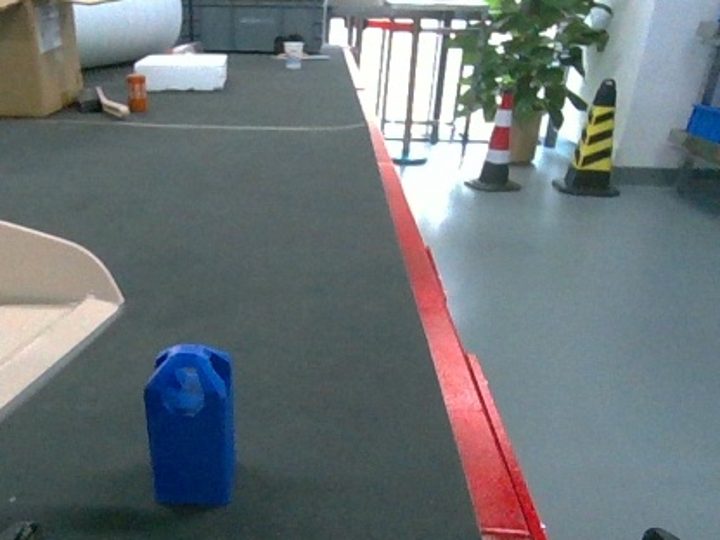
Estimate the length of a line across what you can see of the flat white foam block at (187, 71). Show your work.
Physical size ≈ 24.1 cm
Edge pixels: (141, 73), (225, 71)
Size in pixels = √((225 - 141)² + (73 - 71)²) = 84 px
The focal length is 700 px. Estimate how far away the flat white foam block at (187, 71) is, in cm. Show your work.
Distance = focal length × physical size / size in pixels = 700 × 24.1 / 84 = 200.8 cm
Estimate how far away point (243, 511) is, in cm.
42.3
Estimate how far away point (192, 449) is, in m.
0.405
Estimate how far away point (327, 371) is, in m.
0.577
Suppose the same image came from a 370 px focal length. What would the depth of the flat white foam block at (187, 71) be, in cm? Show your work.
Distance = focal length × physical size / size in pixels = 370 × 24.1 / 84 = 106.2 cm
